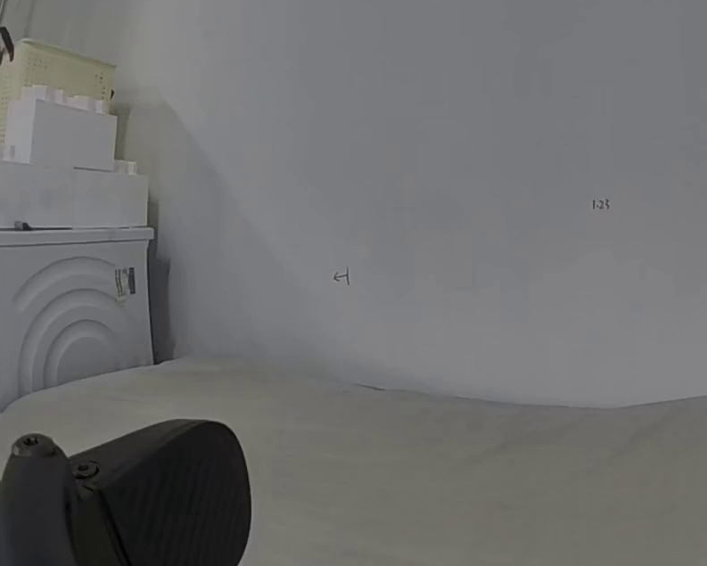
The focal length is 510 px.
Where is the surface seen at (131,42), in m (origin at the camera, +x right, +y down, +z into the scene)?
(-0.870, -0.794, 1.646)

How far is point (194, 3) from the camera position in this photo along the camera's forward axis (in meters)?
1.49

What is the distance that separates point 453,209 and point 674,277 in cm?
54.6

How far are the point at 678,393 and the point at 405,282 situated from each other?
71.3 cm

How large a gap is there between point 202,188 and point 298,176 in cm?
35.1

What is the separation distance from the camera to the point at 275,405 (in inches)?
43.91

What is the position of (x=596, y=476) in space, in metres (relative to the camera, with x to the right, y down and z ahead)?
(0.358, 0.328, 0.717)

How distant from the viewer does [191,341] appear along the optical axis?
62.94 inches

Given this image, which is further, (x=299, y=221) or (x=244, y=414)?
(x=299, y=221)

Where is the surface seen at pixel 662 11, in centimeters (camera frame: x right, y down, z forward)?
(69.2, -62.8, 88.9)

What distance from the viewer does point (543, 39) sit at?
3.376 feet

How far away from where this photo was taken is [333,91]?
1286 mm

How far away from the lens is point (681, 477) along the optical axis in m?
0.65

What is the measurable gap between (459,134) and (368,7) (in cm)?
44.3

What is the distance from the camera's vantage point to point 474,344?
3.917 ft

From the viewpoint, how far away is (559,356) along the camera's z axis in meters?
1.11

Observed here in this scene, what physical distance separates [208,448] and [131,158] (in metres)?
1.79

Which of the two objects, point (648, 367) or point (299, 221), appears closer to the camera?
point (648, 367)

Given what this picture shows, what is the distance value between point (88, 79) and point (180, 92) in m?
0.31

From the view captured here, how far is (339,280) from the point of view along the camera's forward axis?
4.379 ft

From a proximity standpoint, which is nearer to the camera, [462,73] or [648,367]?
[648,367]

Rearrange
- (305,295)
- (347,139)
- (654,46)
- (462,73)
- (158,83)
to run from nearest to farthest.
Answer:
(654,46) → (462,73) → (347,139) → (305,295) → (158,83)

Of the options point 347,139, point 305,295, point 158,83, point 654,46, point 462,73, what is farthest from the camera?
point 158,83
